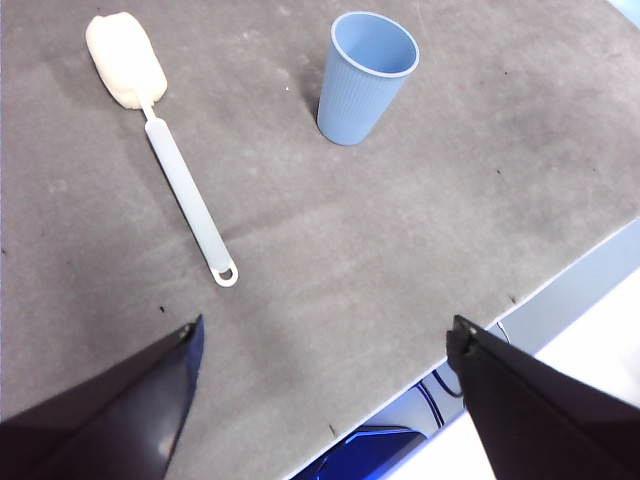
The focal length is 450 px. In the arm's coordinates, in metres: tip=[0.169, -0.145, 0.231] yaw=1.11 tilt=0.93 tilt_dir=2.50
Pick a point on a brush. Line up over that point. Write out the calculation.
Brush: pixel (171, 150)
Going straight down, the gripper lands at: (250, 444)
Gap right in the image ~ -0.091 m
Gap up in the image ~ 0.226 m
Image right, in the arm's axes = (cos(yaw), sin(yaw)) = (cos(1.11), sin(1.11)) = (0.445, 0.896)
Image up, in the arm's axes = (-sin(yaw), cos(yaw)) = (-0.896, 0.445)
Move = gap right * image right + gap up * image up = -0.091 * (0.445, 0.896) + 0.226 * (-0.896, 0.445) = (-0.243, 0.019) m
Target = tip + move = (0.169, -0.145) + (-0.243, 0.019) = (-0.074, -0.126) m
Length of the move = sqrt((-0.243)**2 + 0.019**2) = 0.244 m
Lined up to begin with (within 0.02 m)? 0.244 >= 0.02, so no
